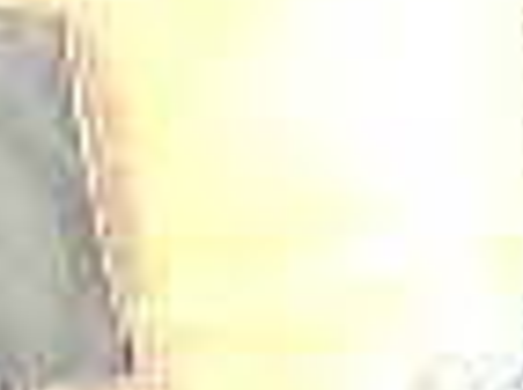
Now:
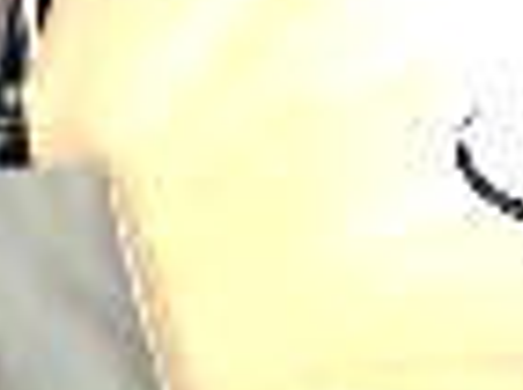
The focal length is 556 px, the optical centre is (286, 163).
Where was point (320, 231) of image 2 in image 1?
[345, 8]
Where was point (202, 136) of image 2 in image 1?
out of view
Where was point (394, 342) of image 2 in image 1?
[429, 109]
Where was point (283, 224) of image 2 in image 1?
[296, 14]
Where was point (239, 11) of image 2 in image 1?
out of view
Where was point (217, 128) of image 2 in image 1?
out of view
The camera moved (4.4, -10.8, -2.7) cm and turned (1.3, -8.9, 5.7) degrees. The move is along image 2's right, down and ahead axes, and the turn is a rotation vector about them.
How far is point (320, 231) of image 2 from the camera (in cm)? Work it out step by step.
Match in image 1: (345, 8)
Lens distortion: small
With the camera's turn undone = (345, 8) rotated by (-1.3, 8.9, -5.7) degrees = (418, 8)
Disparity in y = 8 − 231 = -223 px
Pixels from centre = 8 − 163 = -155 px
Depth = (focal length × move down − pixels from centre × move ahead) ÷ disparity = (556 × (-10.8) − (-155) × (-2.7)) ÷ (-223) = (-6004.8 − 418.5) ÷ (-223) = -6423.3 ÷ (-223) = 28.8 cm
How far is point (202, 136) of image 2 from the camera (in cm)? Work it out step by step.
Match in image 1: out of view, so can't triangulate
Depth by eye ≈ 37.6 cm
